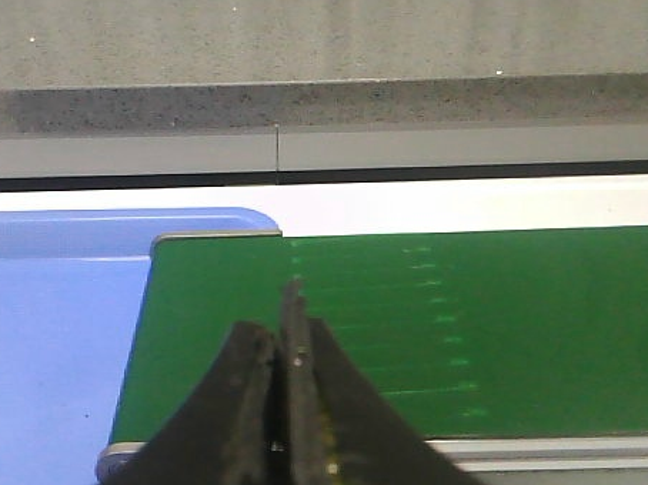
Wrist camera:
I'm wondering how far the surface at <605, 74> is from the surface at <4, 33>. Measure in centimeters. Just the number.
50.8
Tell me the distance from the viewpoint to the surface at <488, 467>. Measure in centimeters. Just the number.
31.5
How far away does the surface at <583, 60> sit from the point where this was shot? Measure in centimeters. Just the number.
57.1
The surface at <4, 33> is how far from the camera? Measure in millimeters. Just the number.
611
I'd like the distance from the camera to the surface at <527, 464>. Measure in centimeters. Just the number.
31.7
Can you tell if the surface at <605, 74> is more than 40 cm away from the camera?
Yes.
